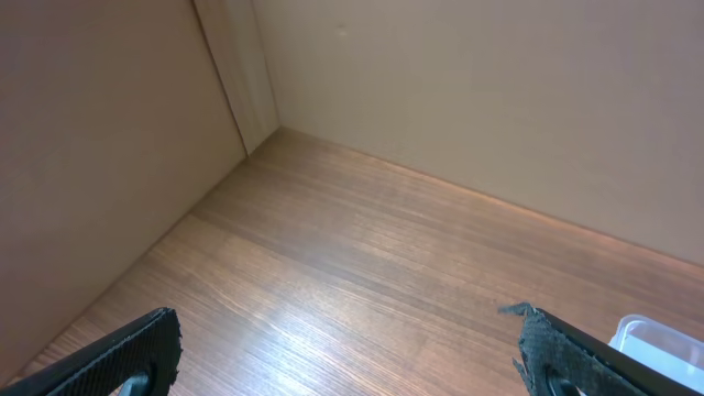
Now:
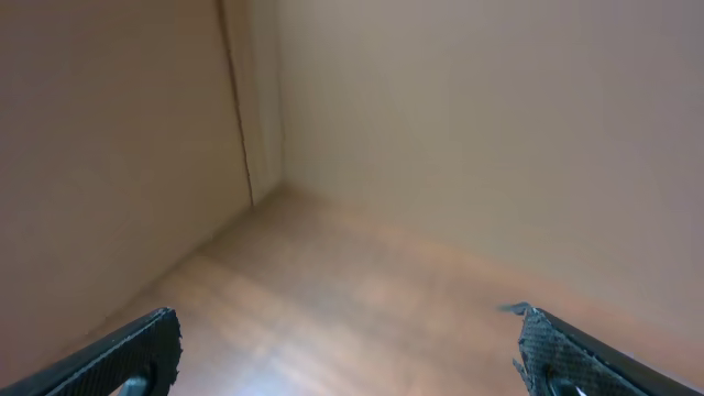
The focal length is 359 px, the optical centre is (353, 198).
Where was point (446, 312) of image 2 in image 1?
[461, 264]
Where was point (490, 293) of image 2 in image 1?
[512, 239]
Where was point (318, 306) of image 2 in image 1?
[320, 264]
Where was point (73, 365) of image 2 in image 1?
on the gripper
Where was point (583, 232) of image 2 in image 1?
[629, 165]
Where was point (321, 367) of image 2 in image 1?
[324, 332]
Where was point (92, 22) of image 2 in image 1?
out of view
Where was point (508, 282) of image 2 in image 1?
[534, 225]
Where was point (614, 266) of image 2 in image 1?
[666, 204]
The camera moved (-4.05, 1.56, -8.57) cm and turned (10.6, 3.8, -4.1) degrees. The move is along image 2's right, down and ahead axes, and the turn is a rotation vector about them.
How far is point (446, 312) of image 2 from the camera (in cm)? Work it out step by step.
Match in image 1: (461, 264)
Lens distortion: small
Without the rotation = (461, 264) rotated by (-10.6, -3.8, 4.1) degrees = (433, 341)
Parallax in y = 341 - 312 = 29 px
Pixels from centre = 341 - 198 = 143 px
Depth = (focal length * move down - pixels from centre * move ahead) / parallax = (359 * 1.56 - 143 * (-8.57)) / 29 = (560.04 - (-1225.51)) / 29 = 1785.55 / 29 = 61.6 cm
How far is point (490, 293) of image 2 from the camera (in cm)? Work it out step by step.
Match in image 1: (512, 239)
Lens distortion: small
Without the rotation = (512, 239) rotated by (-10.6, -3.8, 4.1) degrees = (484, 317)
Parallax in y = 317 - 293 = 24 px
Pixels from centre = 317 - 198 = 119 px
Depth = (focal length * move down - pixels from centre * move ahead) / parallax = (359 * 1.56 - 119 * (-8.57)) / 24 = (560.04 - (-1019.83)) / 24 = 1579.87 / 24 = 65.8 cm
